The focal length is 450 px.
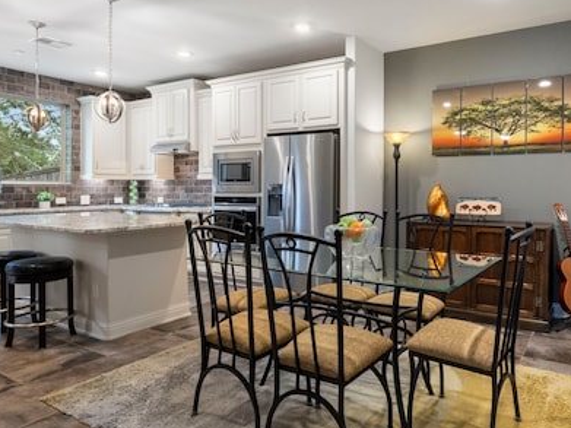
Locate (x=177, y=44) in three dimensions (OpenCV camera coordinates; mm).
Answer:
(-1111, -1790, 4835)

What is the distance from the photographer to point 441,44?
4.35 m

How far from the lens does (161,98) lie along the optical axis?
6.39m

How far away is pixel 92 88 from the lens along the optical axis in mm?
6877

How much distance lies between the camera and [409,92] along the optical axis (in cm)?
460

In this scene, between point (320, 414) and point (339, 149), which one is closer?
point (320, 414)

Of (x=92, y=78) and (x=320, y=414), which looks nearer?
(x=320, y=414)

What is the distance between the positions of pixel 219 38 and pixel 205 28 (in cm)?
31

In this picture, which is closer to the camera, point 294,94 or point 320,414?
point 320,414

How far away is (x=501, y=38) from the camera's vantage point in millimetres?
3974

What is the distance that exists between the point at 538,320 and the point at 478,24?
2.64m

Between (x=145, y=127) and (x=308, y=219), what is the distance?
3393 millimetres

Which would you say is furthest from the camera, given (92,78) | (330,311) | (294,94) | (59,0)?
(92,78)

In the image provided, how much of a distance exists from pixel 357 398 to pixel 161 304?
6.95ft

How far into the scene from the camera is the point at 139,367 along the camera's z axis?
311 cm

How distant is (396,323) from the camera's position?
2.22 meters

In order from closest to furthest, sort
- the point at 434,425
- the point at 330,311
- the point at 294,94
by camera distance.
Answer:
1. the point at 434,425
2. the point at 330,311
3. the point at 294,94

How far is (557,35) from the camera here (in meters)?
3.67

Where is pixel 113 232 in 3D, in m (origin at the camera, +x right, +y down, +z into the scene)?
(-1.24, 0.13, 3.54)

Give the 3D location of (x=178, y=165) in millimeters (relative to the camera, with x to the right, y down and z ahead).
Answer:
(-1523, -724, 6857)

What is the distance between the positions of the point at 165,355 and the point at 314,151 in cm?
228

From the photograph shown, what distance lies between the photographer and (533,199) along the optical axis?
12.7 ft

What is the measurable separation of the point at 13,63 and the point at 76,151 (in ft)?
4.47
